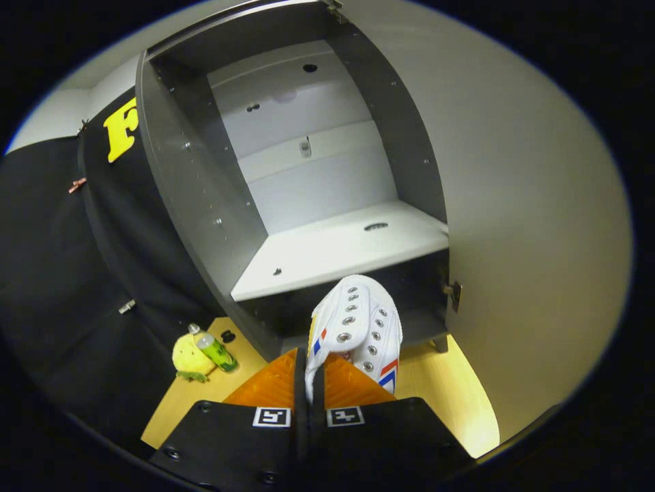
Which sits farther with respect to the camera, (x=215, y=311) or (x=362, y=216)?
(x=215, y=311)

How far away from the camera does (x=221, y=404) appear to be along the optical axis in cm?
6.0

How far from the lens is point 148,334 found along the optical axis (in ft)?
2.078

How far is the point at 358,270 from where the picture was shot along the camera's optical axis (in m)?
0.267

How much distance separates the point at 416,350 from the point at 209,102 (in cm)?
80.4

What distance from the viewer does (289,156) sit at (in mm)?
475

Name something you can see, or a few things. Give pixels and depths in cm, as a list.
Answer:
- shoe cabinet [190,178]: 26.2 cm
- small green bottle [215,350]: 42.0 cm
- light wooden floor [435,383]: 32.0 cm
- white shelf [340,253]: 31.7 cm
- yellow plush toy [188,357]: 42.0 cm
- hinge [454,295]: 28.5 cm

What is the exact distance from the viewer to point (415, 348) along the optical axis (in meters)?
0.424

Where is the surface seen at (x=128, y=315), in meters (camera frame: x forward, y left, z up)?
(0.578, 0.783, -0.308)

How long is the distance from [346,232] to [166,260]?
635 mm

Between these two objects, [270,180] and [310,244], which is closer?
[310,244]

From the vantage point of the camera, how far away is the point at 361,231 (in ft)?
1.242

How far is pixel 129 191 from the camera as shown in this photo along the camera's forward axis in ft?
1.758

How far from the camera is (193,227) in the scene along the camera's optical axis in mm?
244

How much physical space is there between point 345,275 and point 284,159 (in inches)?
14.27

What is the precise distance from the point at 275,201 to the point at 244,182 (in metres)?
0.093

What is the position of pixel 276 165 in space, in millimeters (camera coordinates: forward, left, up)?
(481, 115, 218)
